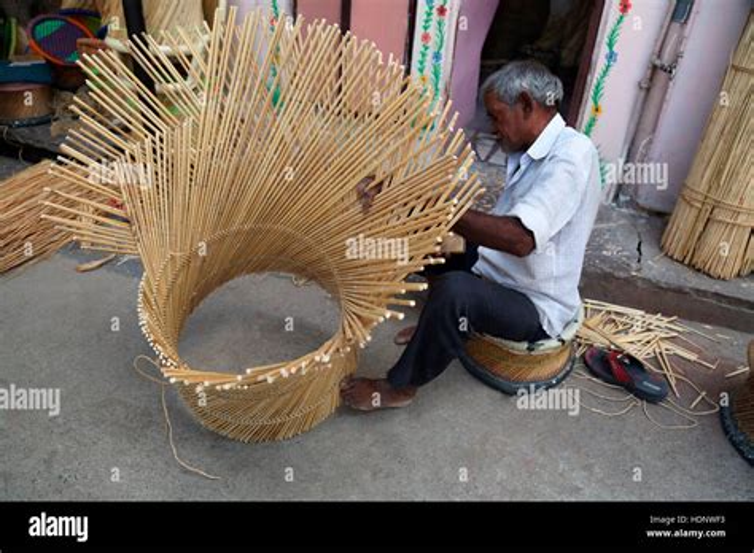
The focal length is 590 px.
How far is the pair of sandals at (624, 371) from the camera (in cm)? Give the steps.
Edges: (583, 353), (668, 394)
True size ≈ 35.4 cm
Apparent size = √((668 - 583)² + (394 - 353)²) = 94 px
Depth = focal length × true size / apparent size = 590 × 35.4 / 94 = 222.2 cm
